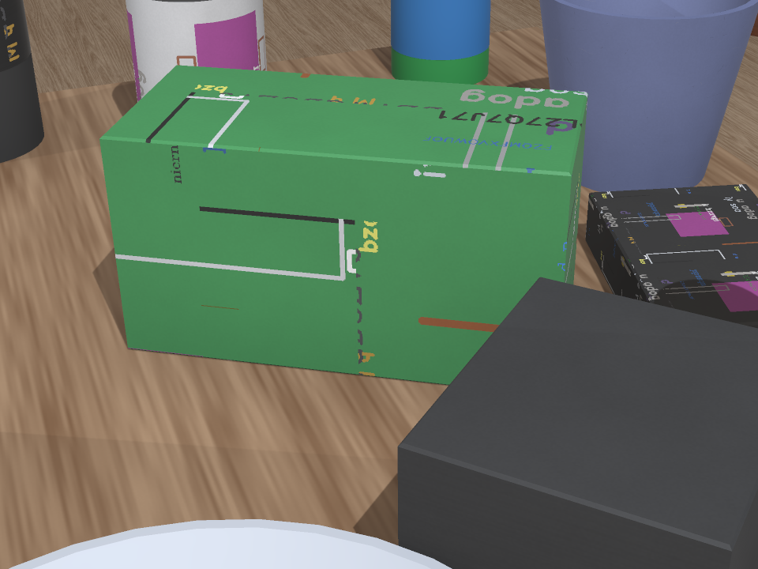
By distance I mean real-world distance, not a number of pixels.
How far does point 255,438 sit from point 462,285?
7.6 centimetres

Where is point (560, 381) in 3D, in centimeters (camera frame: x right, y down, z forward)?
(4.4, 2.3, 29.8)

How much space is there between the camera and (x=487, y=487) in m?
0.27

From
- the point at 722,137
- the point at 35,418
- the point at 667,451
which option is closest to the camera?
the point at 667,451

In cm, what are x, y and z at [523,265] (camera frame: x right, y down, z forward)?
(4.2, -0.6, 35.9)

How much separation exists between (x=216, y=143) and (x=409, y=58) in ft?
0.86

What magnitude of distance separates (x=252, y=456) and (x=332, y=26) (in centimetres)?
292.3

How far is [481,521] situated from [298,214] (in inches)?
4.98

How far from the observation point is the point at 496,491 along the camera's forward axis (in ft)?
0.88

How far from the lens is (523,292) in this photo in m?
0.36

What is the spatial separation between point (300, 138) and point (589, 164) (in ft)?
0.57

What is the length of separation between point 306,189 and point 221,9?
161 millimetres

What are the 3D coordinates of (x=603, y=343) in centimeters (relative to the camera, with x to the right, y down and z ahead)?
(5.7, 1.5, 31.2)

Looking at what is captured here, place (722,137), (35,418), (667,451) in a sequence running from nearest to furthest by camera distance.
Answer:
(667,451)
(35,418)
(722,137)

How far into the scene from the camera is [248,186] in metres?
0.37

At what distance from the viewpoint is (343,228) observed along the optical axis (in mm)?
366

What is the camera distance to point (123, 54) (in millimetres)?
3018

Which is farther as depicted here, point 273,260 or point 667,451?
point 273,260

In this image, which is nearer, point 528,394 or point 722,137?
point 528,394

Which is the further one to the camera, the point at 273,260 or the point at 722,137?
the point at 722,137

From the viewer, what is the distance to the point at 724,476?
0.872 ft

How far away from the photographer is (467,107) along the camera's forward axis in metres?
0.39

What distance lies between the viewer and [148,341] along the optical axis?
0.40 meters
